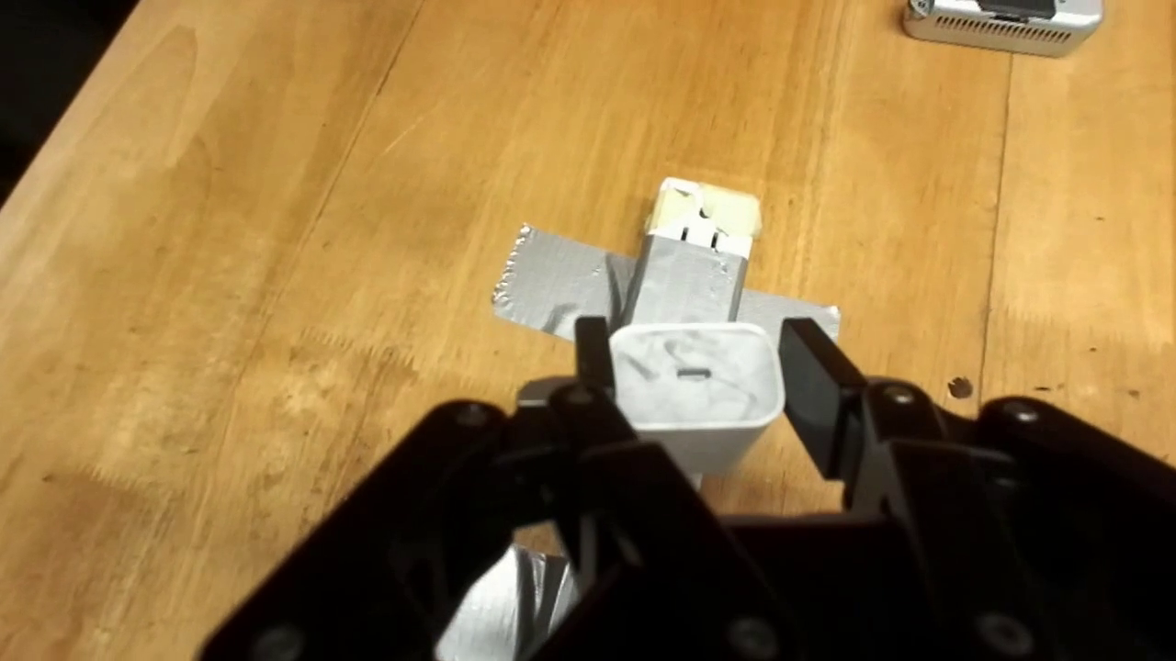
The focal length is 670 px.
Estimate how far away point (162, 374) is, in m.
0.295
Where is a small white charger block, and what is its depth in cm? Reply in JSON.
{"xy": [694, 403], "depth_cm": 15.9}
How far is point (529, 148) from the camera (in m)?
0.333
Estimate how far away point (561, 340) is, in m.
0.297
